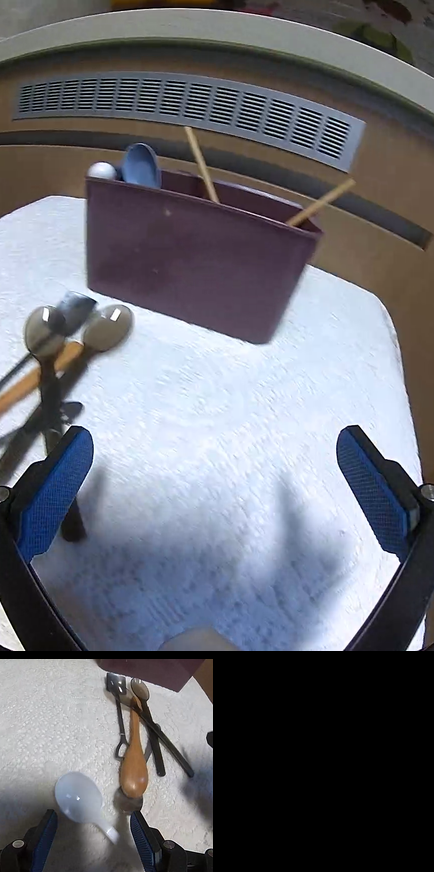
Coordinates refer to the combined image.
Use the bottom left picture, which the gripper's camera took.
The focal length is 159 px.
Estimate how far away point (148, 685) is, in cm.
24.4
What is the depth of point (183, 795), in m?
0.16
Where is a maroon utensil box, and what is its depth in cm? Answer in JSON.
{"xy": [152, 661], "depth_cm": 20.4}
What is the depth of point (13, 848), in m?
0.07
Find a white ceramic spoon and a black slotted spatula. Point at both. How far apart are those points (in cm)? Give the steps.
White ceramic spoon: pixel (80, 800), depth ≈ 12.5 cm
Black slotted spatula: pixel (116, 685), depth ≈ 20.0 cm
Gap across the image ≈ 15.0 cm
Depth gap = 20.0 − 12.5 = 7.5 cm
Total distance = √(gap across the image² + depth gap²) = √(15.0² + 7.5²) = 16.8 cm
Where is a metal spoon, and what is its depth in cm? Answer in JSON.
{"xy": [128, 803], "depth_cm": 13.8}
